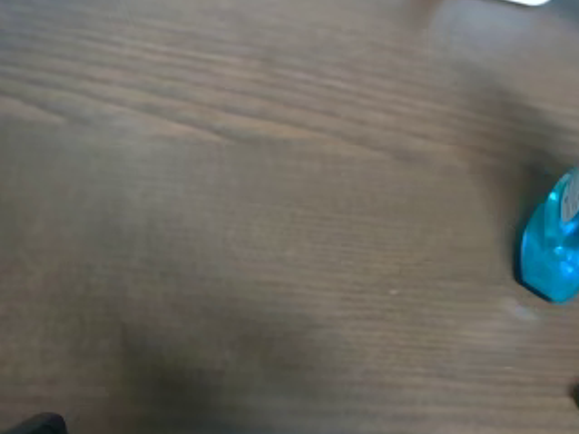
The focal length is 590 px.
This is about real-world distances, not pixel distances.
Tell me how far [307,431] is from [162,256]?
0.293 ft

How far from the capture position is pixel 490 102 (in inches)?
13.96

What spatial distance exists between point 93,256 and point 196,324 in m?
0.049

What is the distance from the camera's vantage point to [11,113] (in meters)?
0.273

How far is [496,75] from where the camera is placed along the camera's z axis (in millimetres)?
375

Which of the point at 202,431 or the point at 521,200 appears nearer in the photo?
the point at 202,431

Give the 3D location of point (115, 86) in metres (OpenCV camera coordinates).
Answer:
(-0.084, -0.063, 0.297)

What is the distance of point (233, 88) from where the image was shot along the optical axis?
31.4 centimetres

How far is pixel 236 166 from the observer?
11.01 inches

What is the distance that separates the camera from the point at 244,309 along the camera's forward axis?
0.233m

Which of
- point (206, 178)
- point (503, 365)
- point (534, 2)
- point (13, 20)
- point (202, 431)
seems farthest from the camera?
point (534, 2)

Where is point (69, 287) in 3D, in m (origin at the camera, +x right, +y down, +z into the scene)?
(-0.080, 0.026, 0.225)

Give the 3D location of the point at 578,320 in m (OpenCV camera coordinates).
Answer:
(0.134, 0.048, 0.260)

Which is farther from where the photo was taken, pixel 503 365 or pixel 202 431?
pixel 503 365

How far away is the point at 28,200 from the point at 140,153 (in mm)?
51

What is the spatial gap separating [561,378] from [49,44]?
288 mm

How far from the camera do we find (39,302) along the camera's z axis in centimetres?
21.9

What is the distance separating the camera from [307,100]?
320 millimetres

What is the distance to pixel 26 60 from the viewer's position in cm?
29.6

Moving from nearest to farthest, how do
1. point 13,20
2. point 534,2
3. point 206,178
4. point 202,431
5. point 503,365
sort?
point 202,431 < point 503,365 < point 206,178 < point 13,20 < point 534,2

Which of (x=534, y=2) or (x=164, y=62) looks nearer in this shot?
(x=164, y=62)

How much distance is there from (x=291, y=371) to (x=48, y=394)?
0.083 meters

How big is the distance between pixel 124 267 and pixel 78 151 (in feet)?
0.210
